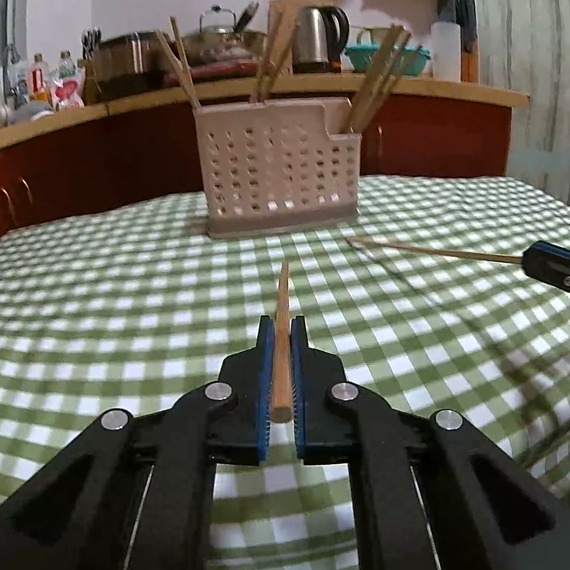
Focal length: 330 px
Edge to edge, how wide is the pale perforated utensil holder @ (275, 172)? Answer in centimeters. ~17.8 cm
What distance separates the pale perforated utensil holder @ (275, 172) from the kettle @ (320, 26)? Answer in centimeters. ~71.7 cm
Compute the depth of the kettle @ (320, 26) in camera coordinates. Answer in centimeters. ~80.0 cm
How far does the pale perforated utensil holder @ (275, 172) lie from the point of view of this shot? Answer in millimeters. ~351 mm
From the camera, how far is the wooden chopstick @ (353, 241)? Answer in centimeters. ~35.2 cm
